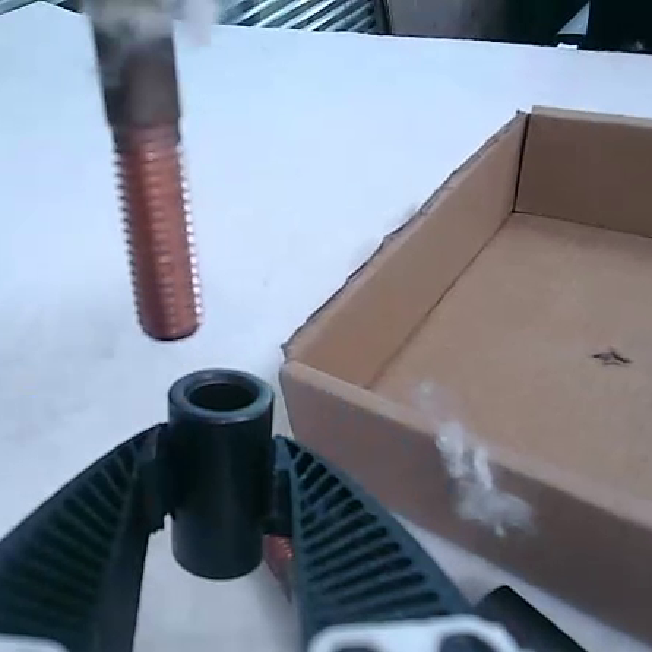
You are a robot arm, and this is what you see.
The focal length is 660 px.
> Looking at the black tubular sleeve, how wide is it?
About 1.9cm.
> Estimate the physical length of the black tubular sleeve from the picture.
close to 4.0cm
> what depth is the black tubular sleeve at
It's roughly 11.8cm from the lens.
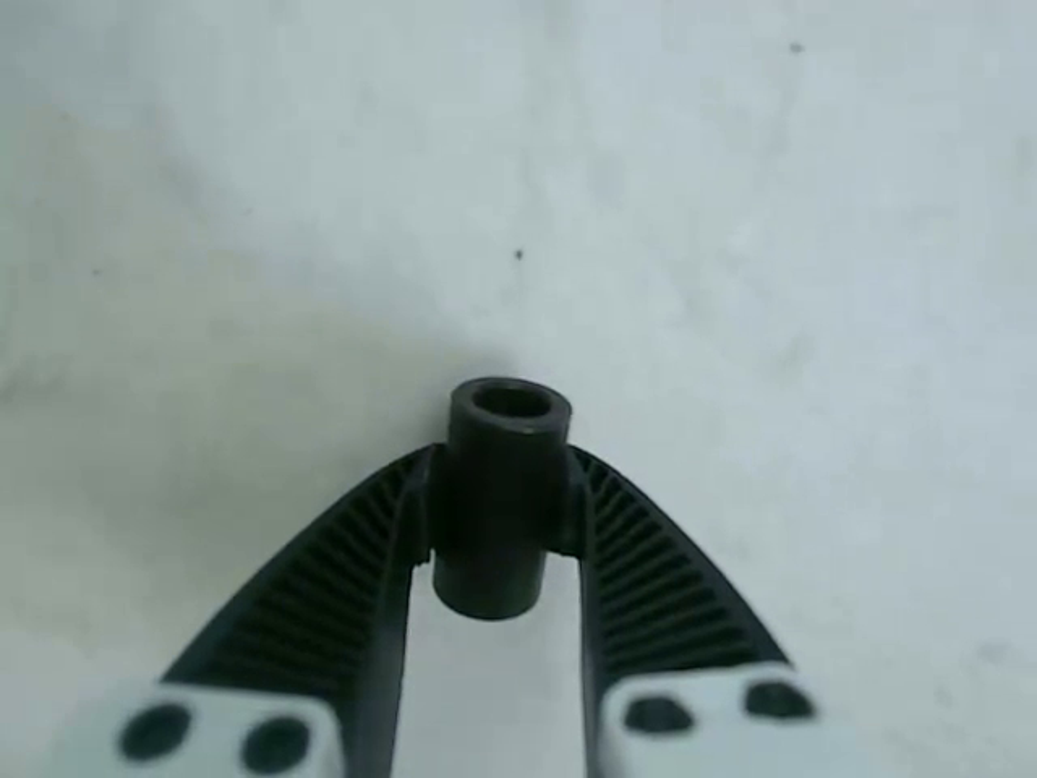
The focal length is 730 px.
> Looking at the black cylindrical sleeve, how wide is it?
About 1.9cm.
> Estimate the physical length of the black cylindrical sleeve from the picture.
close to 4.0cm
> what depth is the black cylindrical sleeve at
It's roughly 11.5cm from the lens.
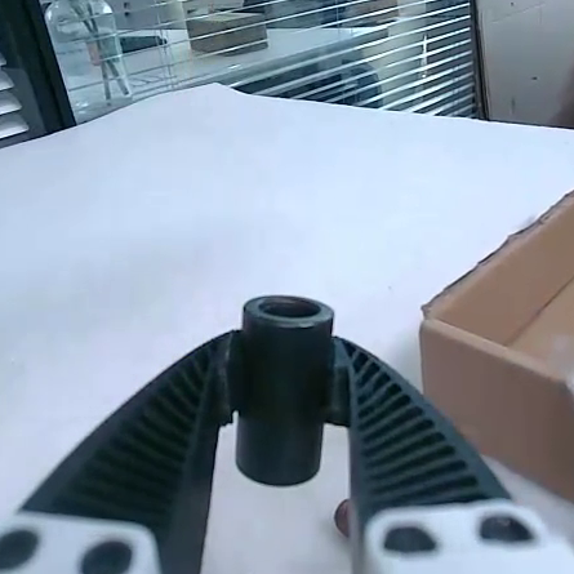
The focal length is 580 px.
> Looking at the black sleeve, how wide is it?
About 2.0cm.
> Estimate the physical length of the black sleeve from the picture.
close to 3.8cm
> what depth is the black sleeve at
It's roughly 11.3cm from the lens.
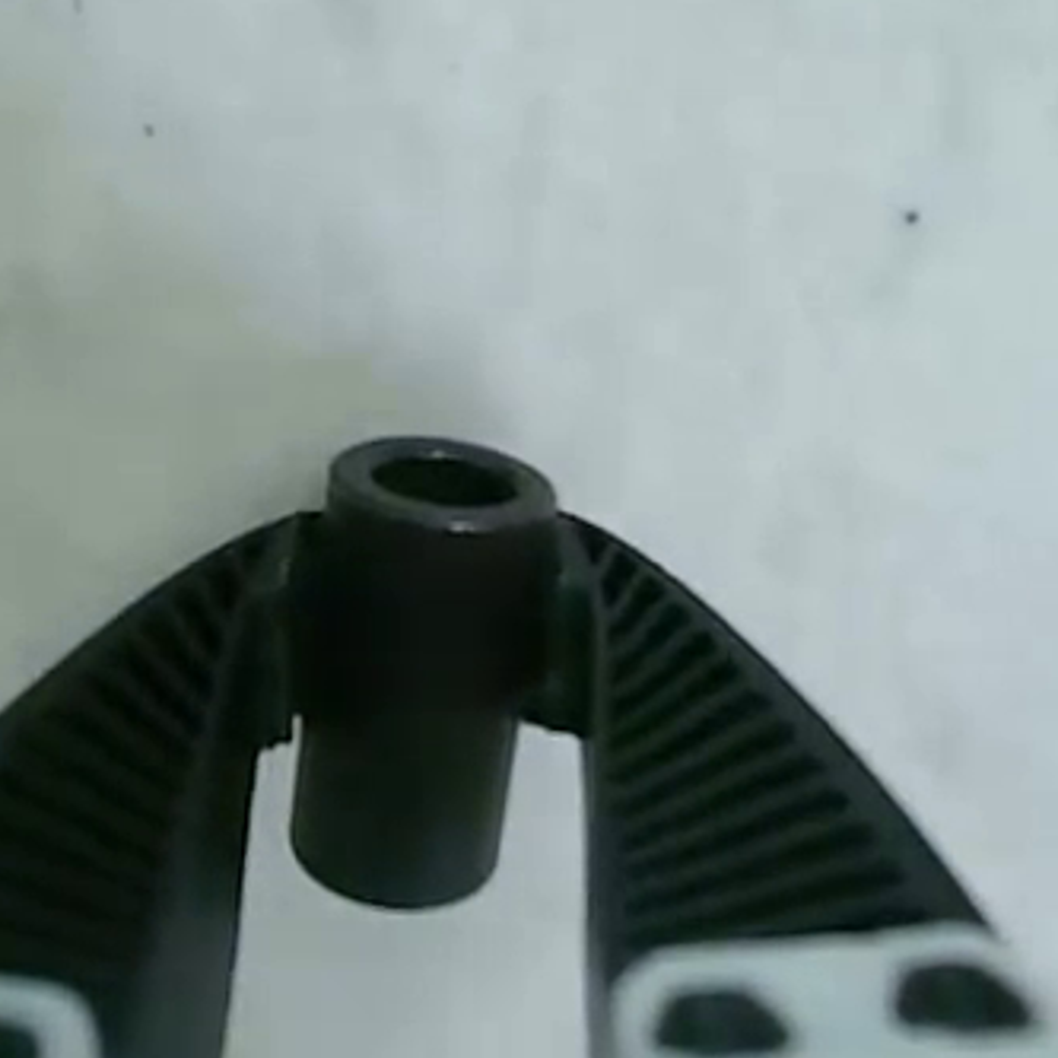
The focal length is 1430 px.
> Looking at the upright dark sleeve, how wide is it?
About 2.2cm.
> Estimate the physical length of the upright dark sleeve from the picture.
close to 3.8cm
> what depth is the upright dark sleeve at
It's roughly 11.4cm from the lens.
